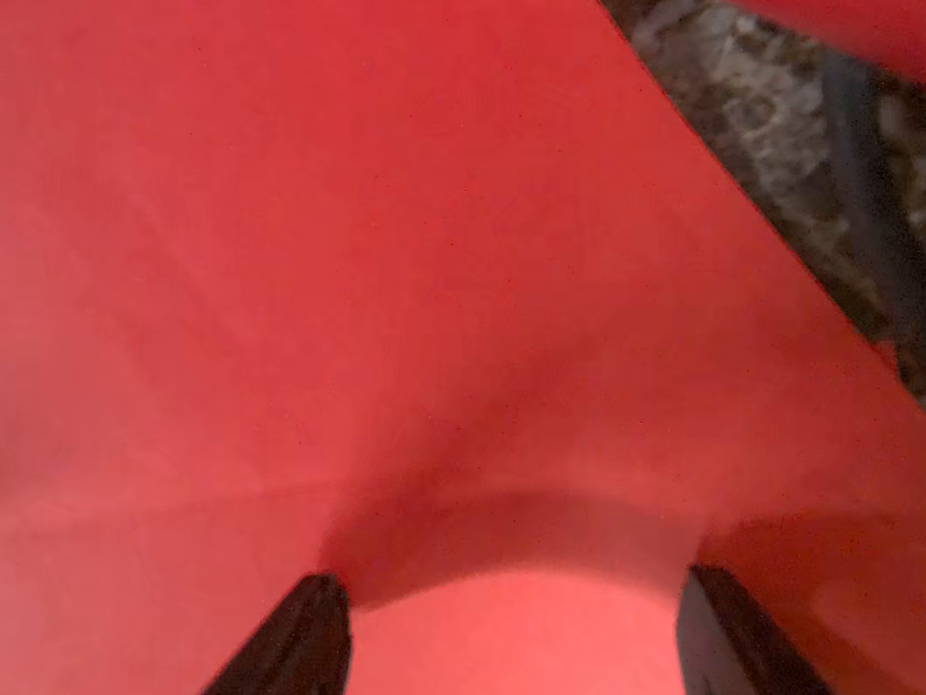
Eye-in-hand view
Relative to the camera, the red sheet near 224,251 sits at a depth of 9 centimeters.
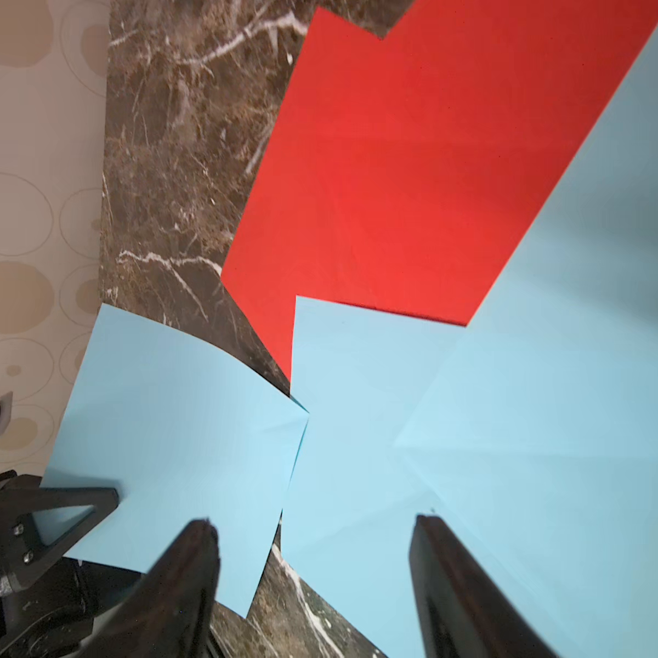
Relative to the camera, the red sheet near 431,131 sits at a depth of 18 centimeters.
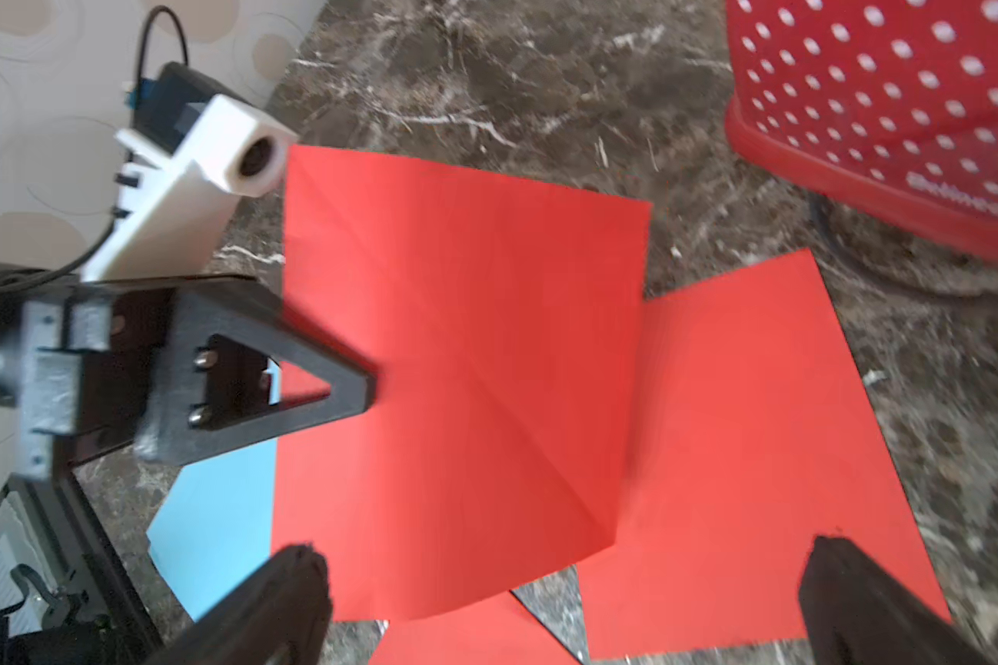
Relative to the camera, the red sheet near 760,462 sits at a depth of 30 centimeters.
